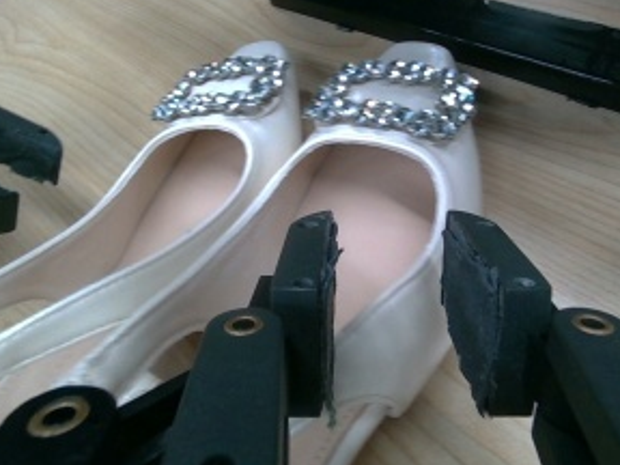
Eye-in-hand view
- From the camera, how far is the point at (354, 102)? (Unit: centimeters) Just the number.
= 16.6
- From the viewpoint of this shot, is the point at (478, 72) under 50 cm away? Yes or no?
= Yes
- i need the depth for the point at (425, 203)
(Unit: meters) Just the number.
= 0.179
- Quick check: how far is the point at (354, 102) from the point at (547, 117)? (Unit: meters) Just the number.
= 0.081
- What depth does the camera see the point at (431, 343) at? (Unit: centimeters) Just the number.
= 13.1
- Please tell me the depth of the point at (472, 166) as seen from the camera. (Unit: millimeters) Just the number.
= 158
